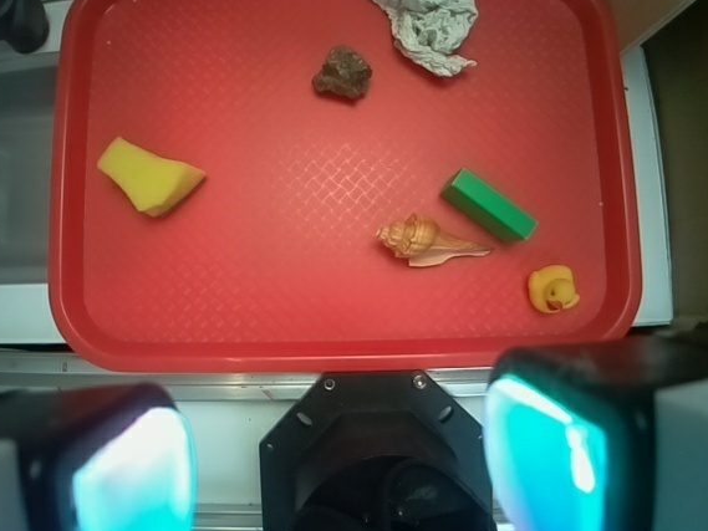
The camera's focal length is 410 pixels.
Question: What's the depth to the duck @ (x=554, y=289)? A rough figure will do.
Answer: 0.27 meters.

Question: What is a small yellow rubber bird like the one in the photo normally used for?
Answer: It is normally used as a bath toy.

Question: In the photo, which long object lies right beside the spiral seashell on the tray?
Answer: The green block lies next to the seashell.

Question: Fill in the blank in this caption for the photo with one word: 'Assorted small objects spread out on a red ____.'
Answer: Tray

Question: Say the depth of the surface at (x=42, y=59). A rough figure will do.
Answer: 0.29 meters.

Question: If you stretched a string from the duck @ (x=554, y=289) straight to the surface at (x=591, y=153), how long would it be? A rough figure will do.
Answer: 0.11 meters.

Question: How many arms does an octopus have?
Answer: Eight arms

Question: The surface at (x=502, y=76) is how far from the surface at (x=449, y=46)? A rough figure will do.
Answer: 0.05 meters.

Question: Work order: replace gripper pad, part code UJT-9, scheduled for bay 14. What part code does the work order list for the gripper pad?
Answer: UJT-9

